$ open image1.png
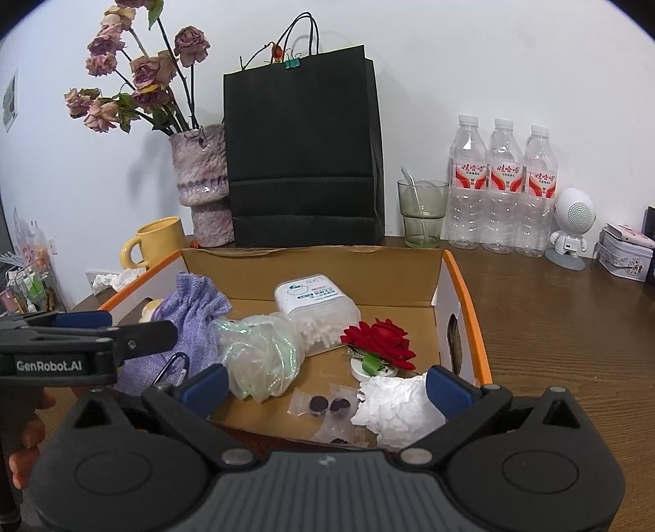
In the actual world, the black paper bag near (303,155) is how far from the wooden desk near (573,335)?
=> 44.1cm
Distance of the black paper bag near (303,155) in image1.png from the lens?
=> 42.9cm
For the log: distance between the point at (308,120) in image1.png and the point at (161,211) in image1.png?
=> 53.4cm
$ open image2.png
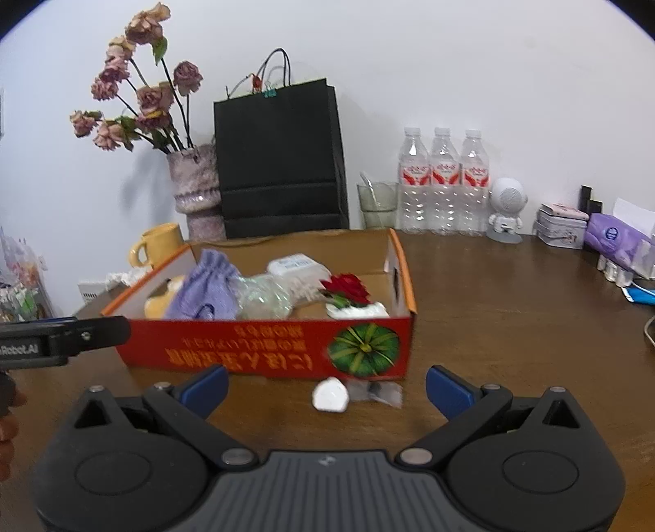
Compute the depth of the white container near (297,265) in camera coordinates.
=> 39.8cm
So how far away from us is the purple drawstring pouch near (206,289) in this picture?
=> 33.5cm
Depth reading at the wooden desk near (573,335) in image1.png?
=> 26.0cm
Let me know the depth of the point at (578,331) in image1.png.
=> 26.3cm
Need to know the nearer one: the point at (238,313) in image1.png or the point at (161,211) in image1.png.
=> The point at (238,313) in image1.png
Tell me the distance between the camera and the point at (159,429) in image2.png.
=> 7.2cm
